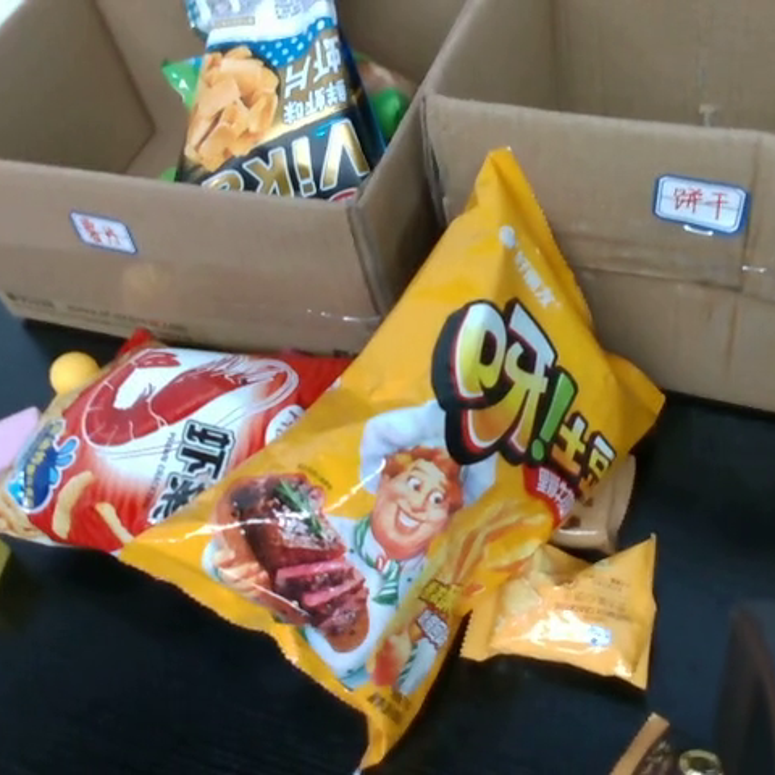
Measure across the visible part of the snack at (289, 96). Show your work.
Actual size ≈ 10.4 cm
Opposite edges: (196, 91), (369, 102)
Apparent size = √((369 - 196)² + (102 - 91)²) = 173 px
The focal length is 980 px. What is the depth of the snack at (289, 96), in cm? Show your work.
Depth = focal length · actual size / apparent size = 980 · 10.4 / 173 = 58.9 cm
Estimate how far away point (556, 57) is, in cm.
61.6
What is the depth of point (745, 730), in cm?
10.6
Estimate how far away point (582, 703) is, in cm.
47.0
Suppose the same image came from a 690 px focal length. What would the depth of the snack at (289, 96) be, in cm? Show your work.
Depth = focal length · actual size / apparent size = 690 · 10.4 / 173 = 41.5 cm
